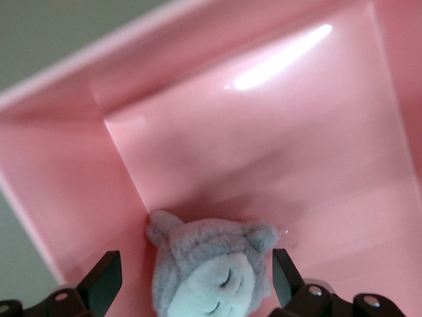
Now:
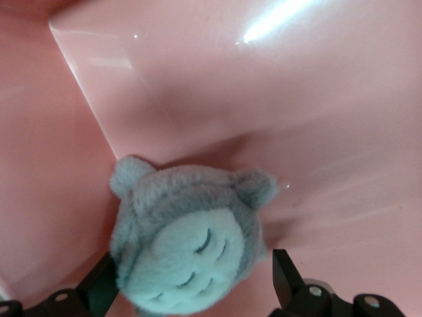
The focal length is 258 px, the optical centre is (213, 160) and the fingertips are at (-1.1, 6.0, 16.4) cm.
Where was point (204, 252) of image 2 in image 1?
[226, 286]
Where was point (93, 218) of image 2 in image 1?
[135, 261]
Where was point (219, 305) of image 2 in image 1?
out of view
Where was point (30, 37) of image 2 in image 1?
[92, 132]
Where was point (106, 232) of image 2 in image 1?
[147, 272]
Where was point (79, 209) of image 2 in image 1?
[125, 252]
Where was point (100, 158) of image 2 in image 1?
[138, 212]
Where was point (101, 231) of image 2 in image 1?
[142, 271]
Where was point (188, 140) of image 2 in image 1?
[205, 196]
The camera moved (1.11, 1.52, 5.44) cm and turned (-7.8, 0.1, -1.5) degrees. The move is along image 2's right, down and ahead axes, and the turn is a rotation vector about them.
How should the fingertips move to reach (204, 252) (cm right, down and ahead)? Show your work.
In image 1: (226, 286)
Lens distortion: small
With the camera's turn undone = (226, 286) rotated by (7.8, -0.1, 1.5) degrees = (222, 245)
Shift in x = 222 - 204 = 18 px
Pixels from centre = 222 - 213 = 9 px
Depth = (focal length · move right - pixels from centre · move ahead) / shift = (258 · 1.11 - 9 · 5.44) / 18 = (286.38 - 48.96) / 18 = 237.42 / 18 = 13.2 cm
Right of the camera = (x - centre x) · depth / focal length = (204 - 213) · 13.2 / 258 = -0.5 cm
Down from the camera = (y - centre y) · depth / focal length = (252 - 160) · 13.2 / 258 = 4.7 cm
From the fingertips = (right, down, depth) - fingertips = (-0.5, 4.7, 13.2) - (-1.1, 6.0, 16.4) = (0.6, -1.3, -3.2) cm
Between the fingers? maybe
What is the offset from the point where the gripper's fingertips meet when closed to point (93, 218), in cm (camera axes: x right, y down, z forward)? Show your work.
In image 1: (135, 261)
Lens distortion: small
With the camera's turn undone = (135, 261) rotated by (7.8, -0.1, 1.5) degrees = (136, 220)
Shift in x = 136 - 93 = 43 px
Pixels from centre = 136 - 213 = -77 px
Depth = (focal length · move right - pixels from centre · move ahead) / shift = (258 · 1.11 - (-77) · 5.44) / 43 = (286.38 - (-418.88)) / 43 = 705.26 / 43 = 16.4 cm
Right of the camera ≈ -7.8 cm
Down from the camera ≈ 3.7 cm
From the fingertips = (right, down, depth) - fingertips = (-7.8, 3.7, 16.4) - (-1.1, 6.0, 16.4) = (-6.7, -2.3, 0.0) cm
Between the fingers? no
